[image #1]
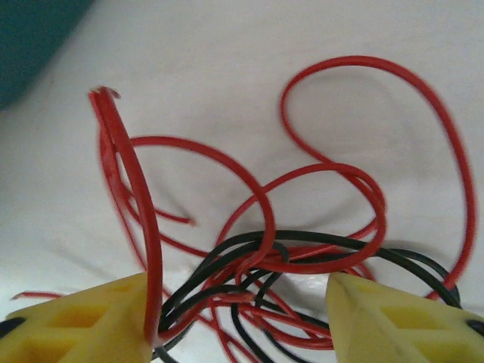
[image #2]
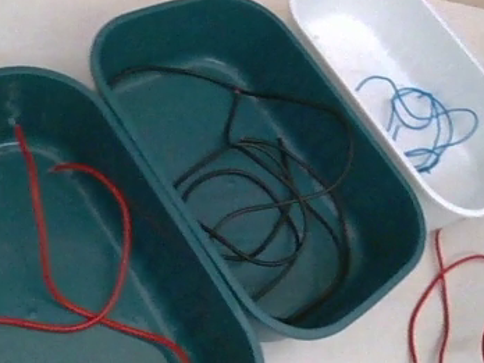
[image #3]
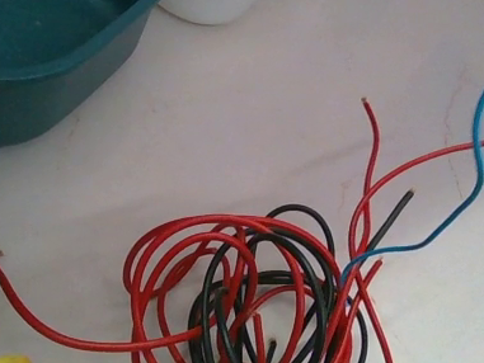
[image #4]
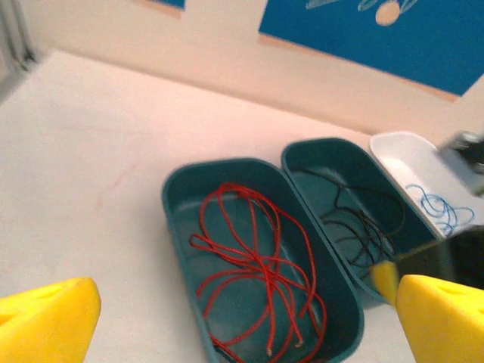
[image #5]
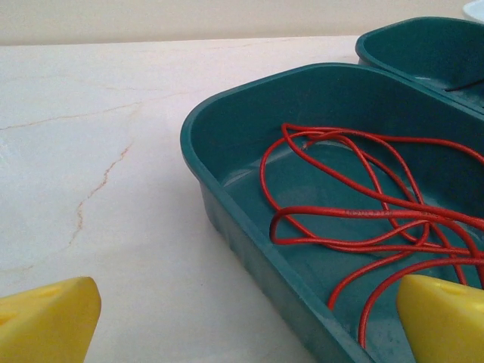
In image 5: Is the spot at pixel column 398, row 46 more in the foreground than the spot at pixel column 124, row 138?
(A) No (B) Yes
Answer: A
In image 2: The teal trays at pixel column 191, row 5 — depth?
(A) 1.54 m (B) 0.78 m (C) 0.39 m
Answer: C
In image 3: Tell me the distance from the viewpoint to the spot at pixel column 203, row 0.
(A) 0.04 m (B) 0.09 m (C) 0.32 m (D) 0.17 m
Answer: C
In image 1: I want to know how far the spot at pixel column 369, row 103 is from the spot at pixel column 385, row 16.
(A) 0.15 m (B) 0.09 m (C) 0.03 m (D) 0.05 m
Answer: C
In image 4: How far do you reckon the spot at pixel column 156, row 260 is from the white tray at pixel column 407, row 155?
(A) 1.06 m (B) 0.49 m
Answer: B
